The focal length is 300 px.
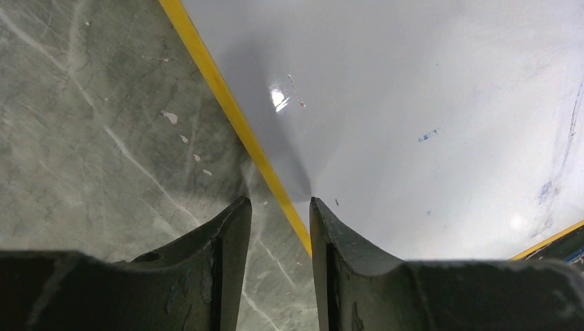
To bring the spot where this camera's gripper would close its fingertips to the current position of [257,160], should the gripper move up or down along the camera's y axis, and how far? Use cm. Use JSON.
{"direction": "up", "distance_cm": 2.1}

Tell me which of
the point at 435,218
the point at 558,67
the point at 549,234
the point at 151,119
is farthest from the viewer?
the point at 549,234

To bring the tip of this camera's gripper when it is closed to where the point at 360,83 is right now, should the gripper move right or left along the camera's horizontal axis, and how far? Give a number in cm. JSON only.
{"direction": "right", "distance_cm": 3.7}

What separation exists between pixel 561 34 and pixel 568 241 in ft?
0.806

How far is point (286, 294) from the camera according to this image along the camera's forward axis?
0.673 ft

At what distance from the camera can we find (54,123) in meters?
0.108

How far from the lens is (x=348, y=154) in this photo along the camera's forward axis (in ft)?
0.498

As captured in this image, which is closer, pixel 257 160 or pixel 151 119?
pixel 151 119

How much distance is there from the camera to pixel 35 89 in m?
0.100

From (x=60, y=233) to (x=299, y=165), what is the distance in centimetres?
11.3

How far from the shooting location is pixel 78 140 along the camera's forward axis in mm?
113

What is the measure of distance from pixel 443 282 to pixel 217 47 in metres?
0.104

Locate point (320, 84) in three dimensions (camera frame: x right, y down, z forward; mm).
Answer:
(13, -36, 128)

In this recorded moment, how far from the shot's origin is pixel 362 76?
131 millimetres

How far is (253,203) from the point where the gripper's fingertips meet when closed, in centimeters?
1.4

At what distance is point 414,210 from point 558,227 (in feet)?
0.588

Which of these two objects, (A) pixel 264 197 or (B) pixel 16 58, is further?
(A) pixel 264 197

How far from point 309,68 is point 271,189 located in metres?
0.061

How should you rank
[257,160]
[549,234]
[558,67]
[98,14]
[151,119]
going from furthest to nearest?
[549,234] > [558,67] > [257,160] > [151,119] > [98,14]

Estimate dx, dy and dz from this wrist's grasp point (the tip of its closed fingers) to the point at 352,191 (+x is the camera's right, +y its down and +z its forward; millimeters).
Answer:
(41, -4, 17)

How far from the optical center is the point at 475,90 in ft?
0.504

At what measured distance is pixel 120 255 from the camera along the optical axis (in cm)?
14.7

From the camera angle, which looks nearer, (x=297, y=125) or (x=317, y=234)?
(x=317, y=234)

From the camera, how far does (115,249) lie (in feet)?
0.474

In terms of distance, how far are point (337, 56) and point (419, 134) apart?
67 millimetres

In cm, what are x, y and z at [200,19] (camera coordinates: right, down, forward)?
(-3.1, -5.1, 10.2)

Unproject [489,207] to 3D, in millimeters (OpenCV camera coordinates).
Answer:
(145, 30, 215)
